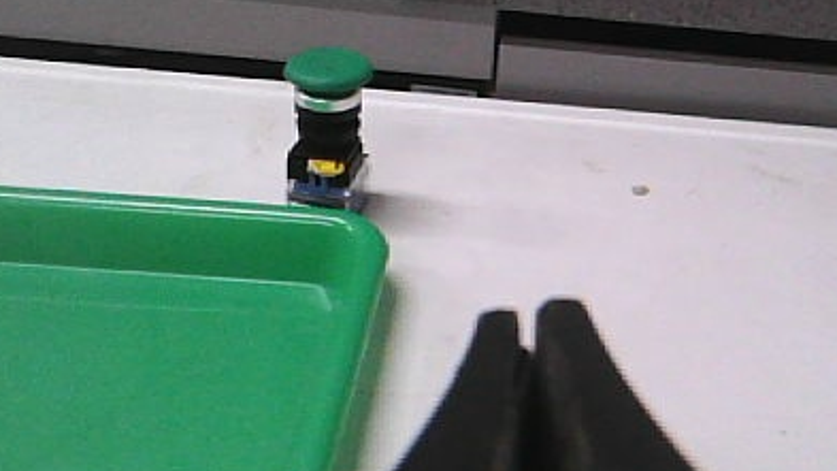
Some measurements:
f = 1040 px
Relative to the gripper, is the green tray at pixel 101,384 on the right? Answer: No
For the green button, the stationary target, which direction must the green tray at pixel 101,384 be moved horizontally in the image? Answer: right
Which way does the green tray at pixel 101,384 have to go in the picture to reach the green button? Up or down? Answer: up
